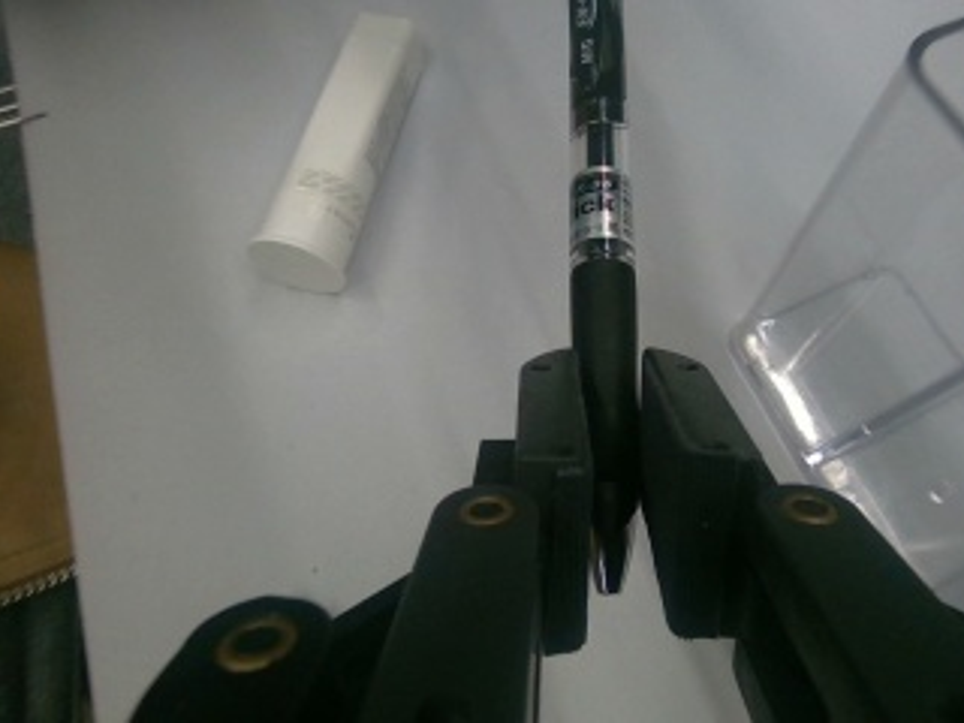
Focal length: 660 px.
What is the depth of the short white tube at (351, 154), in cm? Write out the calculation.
Actual size: about 2.4 cm
Opposite edges: (303, 136), (385, 167)
Apparent size = sqrt((385 - 303)^2 + (167 - 136)^2) = 88 px
Distance from the camera = focal length * actual size / apparent size = 660 * 2.4 / 88 = 18.0 cm
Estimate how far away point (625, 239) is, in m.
0.098
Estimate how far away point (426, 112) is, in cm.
21.7
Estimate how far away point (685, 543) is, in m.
0.074
